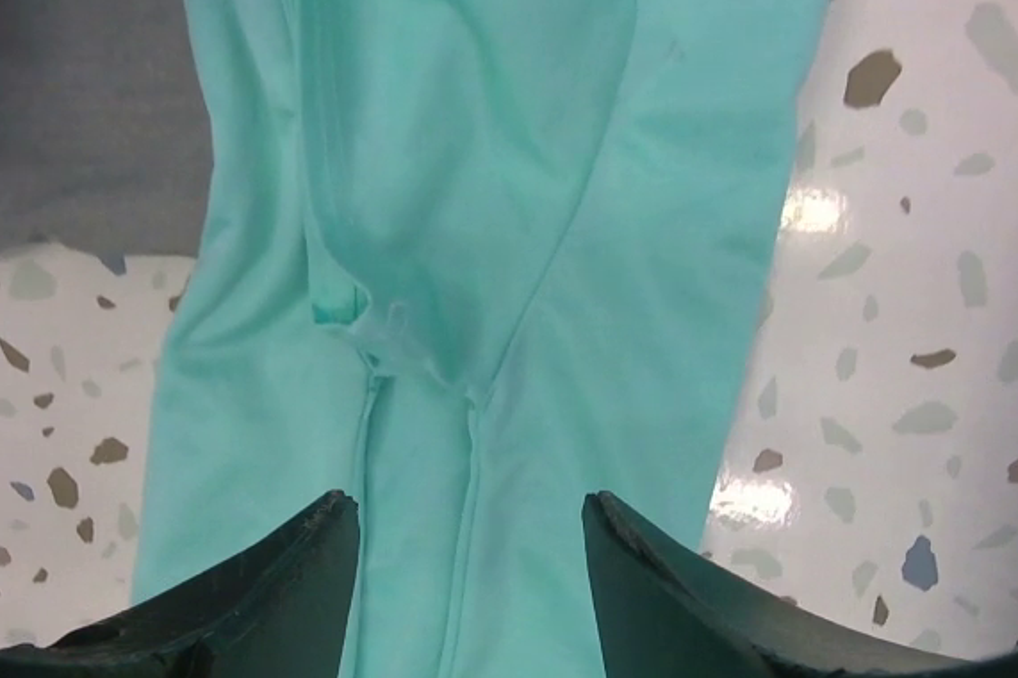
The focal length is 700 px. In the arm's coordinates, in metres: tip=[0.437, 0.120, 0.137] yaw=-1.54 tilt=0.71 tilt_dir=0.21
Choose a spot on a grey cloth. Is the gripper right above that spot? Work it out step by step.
Grey cloth: at (50, 115)
Going straight down, the gripper lands at: (518, 414)
Gap right in the image ≈ -0.168 m
Gap up in the image ≈ 0.107 m
Image right, in the arm's axes = (cos(yaw), sin(yaw)) = (cos(-1.54), sin(-1.54)) = (0.031, -1.000)
Image up, in the arm's axes = (-sin(yaw), cos(yaw)) = (1.000, 0.031)
Move = gap right × image right + gap up × image up = -0.168 × (0.031, -1.000) + 0.107 × (1.000, 0.031) = (0.102, 0.171) m
Goal = tip + move = (0.437, 0.120) + (0.102, 0.171) = (0.539, 0.291) m
Length of the move = √(0.102² + 0.171²) = 0.199 m
Lined up (within 0.02 m)? 0.199 ≥ 0.02, so no
